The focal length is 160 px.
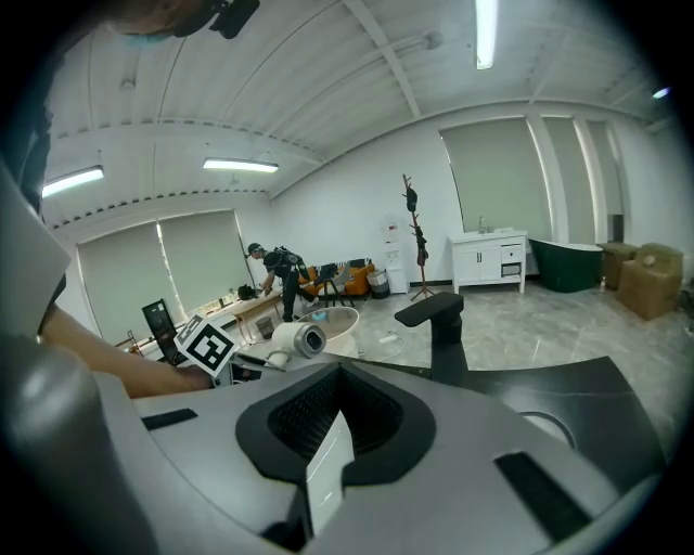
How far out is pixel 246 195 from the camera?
10.348 feet

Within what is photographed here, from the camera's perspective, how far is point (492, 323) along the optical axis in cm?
126.5

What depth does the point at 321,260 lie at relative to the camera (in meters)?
3.569

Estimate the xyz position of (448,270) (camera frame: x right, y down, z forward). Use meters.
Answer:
(1.674, -0.154, 2.388)

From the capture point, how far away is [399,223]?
2.550m

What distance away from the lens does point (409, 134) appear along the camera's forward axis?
6.492ft

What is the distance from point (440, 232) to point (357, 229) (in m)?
1.439

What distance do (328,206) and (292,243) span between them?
4.370ft

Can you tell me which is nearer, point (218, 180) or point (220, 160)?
point (220, 160)

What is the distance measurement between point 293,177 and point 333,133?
1.339 meters

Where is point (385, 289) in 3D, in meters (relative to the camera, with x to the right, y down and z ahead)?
(0.658, 0.163, 2.603)

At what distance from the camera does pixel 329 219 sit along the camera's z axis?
10.352 feet

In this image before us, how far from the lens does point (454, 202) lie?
203.5 centimetres

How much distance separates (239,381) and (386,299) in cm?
247.4

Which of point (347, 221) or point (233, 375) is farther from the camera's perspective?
point (347, 221)

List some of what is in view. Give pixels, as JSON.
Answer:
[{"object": "black faucet", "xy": [434, 326]}]

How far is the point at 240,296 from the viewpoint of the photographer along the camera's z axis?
3.028 meters

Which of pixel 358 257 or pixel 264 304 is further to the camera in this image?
pixel 358 257
